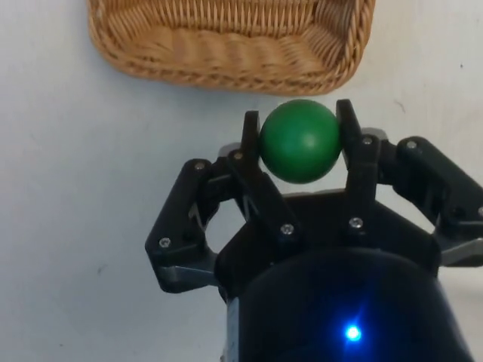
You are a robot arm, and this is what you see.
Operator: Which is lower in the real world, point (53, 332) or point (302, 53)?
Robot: point (53, 332)
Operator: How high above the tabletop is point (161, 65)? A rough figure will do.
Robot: 6 cm
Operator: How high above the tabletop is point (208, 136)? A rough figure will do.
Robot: 0 cm
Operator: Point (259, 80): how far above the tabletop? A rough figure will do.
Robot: 6 cm
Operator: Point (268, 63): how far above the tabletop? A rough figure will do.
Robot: 4 cm
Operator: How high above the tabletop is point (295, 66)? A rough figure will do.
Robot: 5 cm
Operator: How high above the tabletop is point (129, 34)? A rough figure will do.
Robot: 4 cm
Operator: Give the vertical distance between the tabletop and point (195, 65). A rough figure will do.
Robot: 5 cm
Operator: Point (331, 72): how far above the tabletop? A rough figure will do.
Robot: 6 cm
